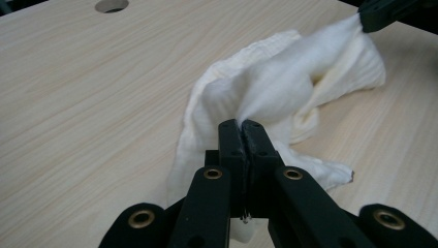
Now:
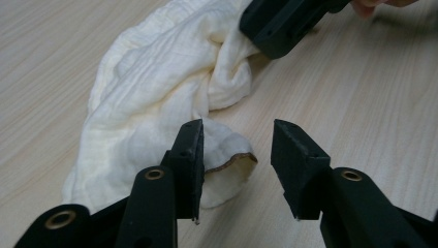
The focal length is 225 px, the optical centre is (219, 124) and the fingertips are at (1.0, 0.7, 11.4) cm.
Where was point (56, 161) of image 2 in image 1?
[156, 160]
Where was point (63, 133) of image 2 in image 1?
[162, 138]
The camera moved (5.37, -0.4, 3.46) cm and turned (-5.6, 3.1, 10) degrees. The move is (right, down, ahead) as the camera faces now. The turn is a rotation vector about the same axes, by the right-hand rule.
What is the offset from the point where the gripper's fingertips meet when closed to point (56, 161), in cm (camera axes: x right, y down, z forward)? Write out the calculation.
Same point in image 1: (156, 160)
Lens distortion: small
Corrected for the turn = (156, 160) rotated by (5.6, -3.1, -10) degrees = (149, 150)
Parallax in x = 149 - 56 = 93 px
Pixels from centre = 149 - 219 = -70 px
Depth = (focal length · move right - pixels from centre · move ahead) / parallax = (225 · 5.37 - (-70) · 3.46) / 93 = (1208.25 - (-242.2)) / 93 = 1450.45 / 93 = 15.6 cm
Right of the camera = (x - centre x) · depth / focal length = (56 - 219) · 15.6 / 225 = -11.3 cm
Down from the camera = (y - centre y) · depth / focal length = (161 - 124) · 15.6 / 225 = 2.6 cm
From the fingertips = (right, down, depth) - fingertips = (-11.3, 2.6, 15.6) - (1.0, 0.7, 11.4) = (-12.3, 1.9, 4.2) cm
Between the fingers? no
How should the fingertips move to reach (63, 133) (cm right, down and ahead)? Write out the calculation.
Same point in image 1: (162, 138)
Lens distortion: small
Corrected for the turn = (162, 138) rotated by (5.6, -3.1, -10) degrees = (151, 127)
Parallax in x = 151 - 63 = 88 px
Pixels from centre = 151 - 219 = -68 px
Depth = (focal length · move right - pixels from centre · move ahead) / parallax = (225 · 5.37 - (-68) · 3.46) / 88 = (1208.25 - (-235.28)) / 88 = 1443.53 / 88 = 16.4 cm
Right of the camera = (x - centre x) · depth / focal length = (63 - 219) · 16.4 / 225 = -11.4 cm
Down from the camera = (y - centre y) · depth / focal length = (133 - 124) · 16.4 / 225 = 0.7 cm
From the fingertips = (right, down, depth) - fingertips = (-11.4, 0.7, 16.4) - (1.0, 0.7, 11.4) = (-12.4, 0.0, 5.0) cm
Between the fingers? no
